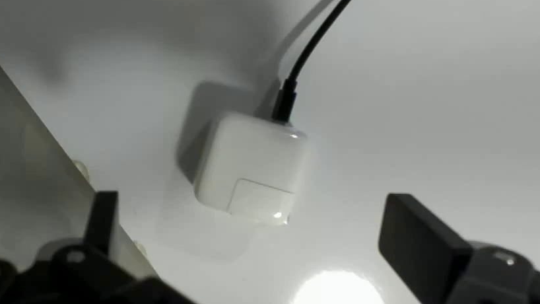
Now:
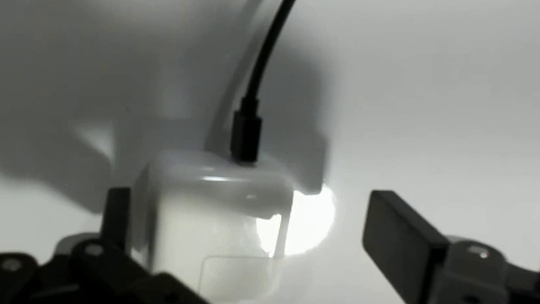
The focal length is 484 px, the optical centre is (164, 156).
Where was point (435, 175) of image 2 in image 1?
[426, 175]
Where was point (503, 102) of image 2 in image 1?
[487, 129]
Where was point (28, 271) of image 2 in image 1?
on the gripper
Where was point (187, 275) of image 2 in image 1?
[223, 189]
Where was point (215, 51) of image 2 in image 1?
[274, 47]
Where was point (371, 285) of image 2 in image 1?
[364, 256]
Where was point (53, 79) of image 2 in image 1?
[162, 45]
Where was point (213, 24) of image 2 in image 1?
[275, 29]
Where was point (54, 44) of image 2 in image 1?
[168, 23]
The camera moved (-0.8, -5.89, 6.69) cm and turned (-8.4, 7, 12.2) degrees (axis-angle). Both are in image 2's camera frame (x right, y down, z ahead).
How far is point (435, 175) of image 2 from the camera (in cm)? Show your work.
Match in image 1: (426, 175)
Lens distortion: small
With the camera's turn undone = (426, 175) rotated by (8.4, -7, -12.2) degrees = (348, 58)
Shift in y = 58 − 175 = -117 px
Pixels from centre = 58 − 156 = -98 px
Depth = (focal length × move down − pixels from centre × move ahead) / shift = (484 × (-5.89) − (-98) × 6.69) / (-117) = (-2850.76 − (-655.62)) / (-117) = -2195.14 / (-117) = 18.8 cm
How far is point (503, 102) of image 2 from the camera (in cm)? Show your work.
Match in image 1: (487, 129)
Lens distortion: small
With the camera's turn undone = (487, 129) rotated by (8.4, -7, -12.2) degrees = (396, 2)
Shift in x = 396 − 503 = -107 px
Pixels from centre = 396 − 164 = 232 px
Depth = (focal length × move right − pixels from centre × move ahead) / shift = (484 × (-0.8) − 232 × 6.69) / (-107) = (-387.2 − 1552.08) / (-107) = -1939.28 / (-107) = 18.1 cm
